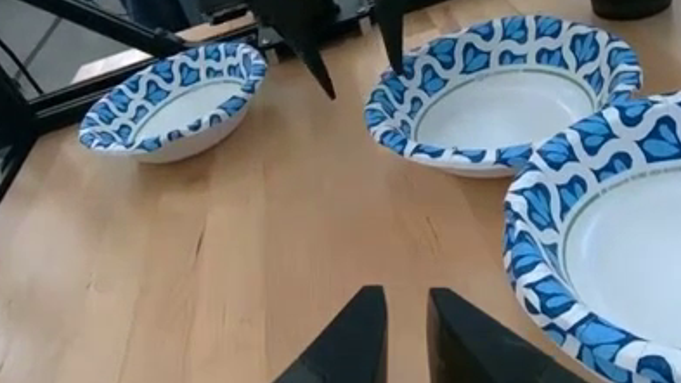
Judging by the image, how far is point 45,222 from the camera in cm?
50.4

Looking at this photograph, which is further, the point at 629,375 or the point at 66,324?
the point at 66,324

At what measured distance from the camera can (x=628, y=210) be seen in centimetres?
28.4

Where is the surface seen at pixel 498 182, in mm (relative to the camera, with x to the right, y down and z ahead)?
(104, -6, 366)

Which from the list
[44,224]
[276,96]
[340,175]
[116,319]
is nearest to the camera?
[116,319]

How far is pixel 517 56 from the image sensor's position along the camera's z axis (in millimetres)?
447

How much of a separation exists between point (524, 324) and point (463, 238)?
74mm

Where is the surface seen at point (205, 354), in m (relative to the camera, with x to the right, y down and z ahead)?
(-0.079, 0.096, 0.327)

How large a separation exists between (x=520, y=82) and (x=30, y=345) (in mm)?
405

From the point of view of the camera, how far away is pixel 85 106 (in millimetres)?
654

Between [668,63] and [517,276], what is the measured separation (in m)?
0.282

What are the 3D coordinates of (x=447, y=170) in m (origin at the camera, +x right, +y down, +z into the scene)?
(0.071, -0.013, 0.366)

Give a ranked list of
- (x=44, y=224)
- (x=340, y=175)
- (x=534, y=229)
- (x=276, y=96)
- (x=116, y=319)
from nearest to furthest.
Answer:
(x=534, y=229) < (x=116, y=319) < (x=340, y=175) < (x=44, y=224) < (x=276, y=96)

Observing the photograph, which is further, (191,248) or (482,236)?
(191,248)

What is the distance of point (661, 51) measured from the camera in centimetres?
42.9

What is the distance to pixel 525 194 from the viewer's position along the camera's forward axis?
0.266 metres

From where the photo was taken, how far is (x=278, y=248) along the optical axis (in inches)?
15.02

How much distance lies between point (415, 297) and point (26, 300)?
0.298 m

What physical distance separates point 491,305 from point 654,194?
103 mm

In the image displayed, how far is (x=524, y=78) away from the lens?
43.8 cm

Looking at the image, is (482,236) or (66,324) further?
(66,324)

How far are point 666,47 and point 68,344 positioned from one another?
488 millimetres

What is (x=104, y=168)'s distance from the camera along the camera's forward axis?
55.0 cm
